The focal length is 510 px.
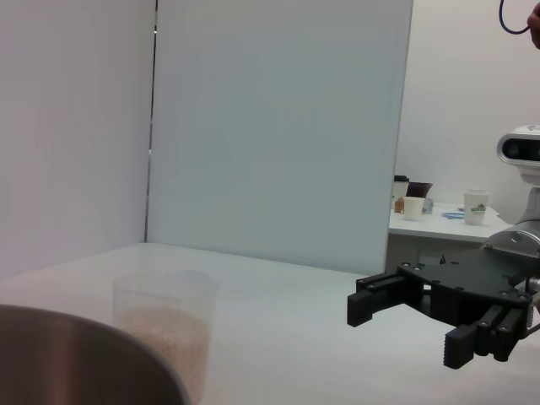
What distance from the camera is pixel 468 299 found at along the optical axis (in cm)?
30.2

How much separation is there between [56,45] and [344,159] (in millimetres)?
408

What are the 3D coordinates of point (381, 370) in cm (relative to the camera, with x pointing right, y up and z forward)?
(9.6, -13.7, 42.5)

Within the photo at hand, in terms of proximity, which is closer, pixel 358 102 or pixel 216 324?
pixel 216 324

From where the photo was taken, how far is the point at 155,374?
0.299 m

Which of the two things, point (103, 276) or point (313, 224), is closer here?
point (103, 276)

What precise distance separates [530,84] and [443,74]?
0.284 meters

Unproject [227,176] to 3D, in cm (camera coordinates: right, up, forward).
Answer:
(-5.8, 4.4, 81.1)

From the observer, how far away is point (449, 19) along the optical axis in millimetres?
1819

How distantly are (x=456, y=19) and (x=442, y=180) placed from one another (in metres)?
0.562

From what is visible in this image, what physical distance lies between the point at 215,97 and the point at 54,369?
568 mm

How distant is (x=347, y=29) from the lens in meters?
0.727

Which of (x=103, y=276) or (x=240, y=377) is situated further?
(x=103, y=276)

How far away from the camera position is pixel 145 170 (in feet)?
2.765

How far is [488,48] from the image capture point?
1.793 meters

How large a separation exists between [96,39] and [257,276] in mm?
385

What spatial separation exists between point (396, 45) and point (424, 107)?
49.03 inches

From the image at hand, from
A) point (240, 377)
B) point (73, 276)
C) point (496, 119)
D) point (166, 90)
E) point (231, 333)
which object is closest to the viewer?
point (240, 377)

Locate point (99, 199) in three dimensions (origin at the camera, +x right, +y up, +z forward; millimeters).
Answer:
(-236, 7, 743)

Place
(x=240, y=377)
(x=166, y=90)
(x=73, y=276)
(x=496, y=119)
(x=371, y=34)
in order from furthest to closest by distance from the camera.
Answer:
(x=496, y=119), (x=166, y=90), (x=371, y=34), (x=73, y=276), (x=240, y=377)

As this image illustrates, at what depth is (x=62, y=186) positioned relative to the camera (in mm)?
669

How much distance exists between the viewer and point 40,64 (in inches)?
23.99

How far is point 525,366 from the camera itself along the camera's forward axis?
45.6cm
